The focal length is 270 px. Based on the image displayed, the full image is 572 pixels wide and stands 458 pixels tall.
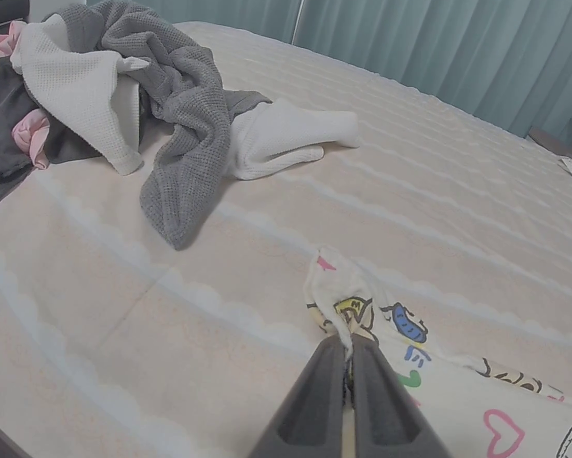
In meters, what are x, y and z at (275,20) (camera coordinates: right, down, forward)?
(-0.092, -0.954, 1.046)

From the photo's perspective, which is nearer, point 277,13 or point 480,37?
point 480,37

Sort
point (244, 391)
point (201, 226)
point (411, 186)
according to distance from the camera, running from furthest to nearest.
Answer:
point (411, 186)
point (201, 226)
point (244, 391)

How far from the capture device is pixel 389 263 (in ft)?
0.682

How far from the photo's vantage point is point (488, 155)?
1.529 feet

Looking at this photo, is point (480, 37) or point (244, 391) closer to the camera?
point (244, 391)

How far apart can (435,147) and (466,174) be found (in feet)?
0.268

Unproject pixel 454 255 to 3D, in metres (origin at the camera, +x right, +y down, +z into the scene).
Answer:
(0.159, 0.028, 0.225)

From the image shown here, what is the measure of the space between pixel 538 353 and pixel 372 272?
0.533 feet

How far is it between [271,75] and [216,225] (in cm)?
46.3

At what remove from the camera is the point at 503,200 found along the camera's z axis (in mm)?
329

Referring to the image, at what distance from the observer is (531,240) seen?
10.44 inches

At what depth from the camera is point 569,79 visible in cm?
70.3

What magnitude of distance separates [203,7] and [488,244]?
1576 millimetres

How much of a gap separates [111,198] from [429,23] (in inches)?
50.38

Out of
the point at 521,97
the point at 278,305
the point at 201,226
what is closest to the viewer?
the point at 278,305

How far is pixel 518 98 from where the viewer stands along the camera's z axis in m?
0.862

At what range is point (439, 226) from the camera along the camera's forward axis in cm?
25.3

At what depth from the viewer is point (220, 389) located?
13.0cm

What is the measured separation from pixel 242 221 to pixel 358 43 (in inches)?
46.28

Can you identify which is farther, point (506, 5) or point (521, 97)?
point (521, 97)

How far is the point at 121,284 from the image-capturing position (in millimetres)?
163

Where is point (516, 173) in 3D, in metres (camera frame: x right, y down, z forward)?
(0.486, -0.112, 0.432)
